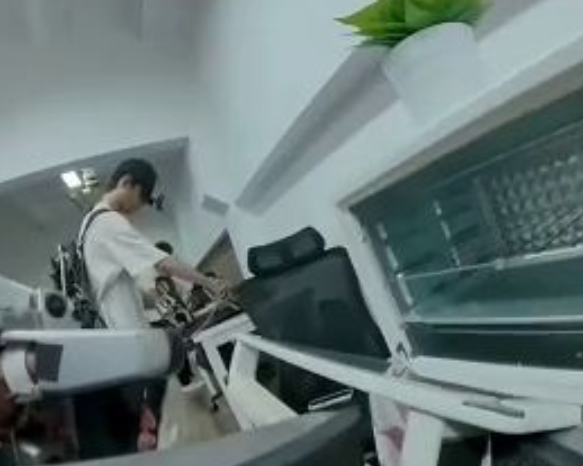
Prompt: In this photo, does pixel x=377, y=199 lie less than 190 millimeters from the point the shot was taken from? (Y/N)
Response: N.

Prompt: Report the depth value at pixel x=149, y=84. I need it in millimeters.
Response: 2802 millimeters.

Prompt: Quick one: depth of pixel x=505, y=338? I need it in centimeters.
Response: 27.0 centimeters.

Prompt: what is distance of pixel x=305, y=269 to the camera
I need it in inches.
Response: 59.7 inches.

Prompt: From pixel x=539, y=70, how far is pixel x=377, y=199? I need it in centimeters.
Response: 23.9 centimeters.

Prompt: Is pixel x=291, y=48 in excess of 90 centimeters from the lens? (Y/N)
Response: Y.

